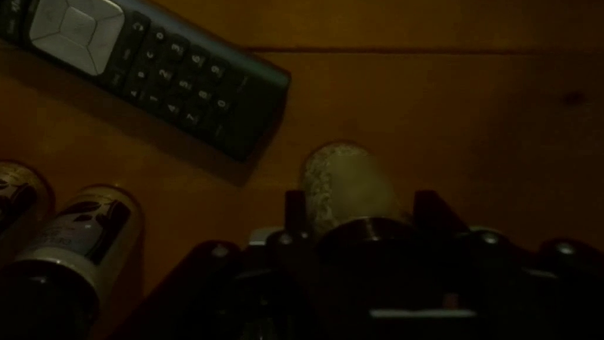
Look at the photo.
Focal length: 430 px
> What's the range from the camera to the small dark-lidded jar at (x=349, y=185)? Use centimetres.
About 17 centimetres.
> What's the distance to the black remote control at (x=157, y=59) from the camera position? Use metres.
About 0.20 metres.
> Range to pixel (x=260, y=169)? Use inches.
About 10 inches.
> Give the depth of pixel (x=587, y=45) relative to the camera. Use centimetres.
About 24 centimetres.
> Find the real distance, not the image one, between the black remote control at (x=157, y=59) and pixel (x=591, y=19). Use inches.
About 9 inches.
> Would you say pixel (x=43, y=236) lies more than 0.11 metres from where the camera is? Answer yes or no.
Yes.
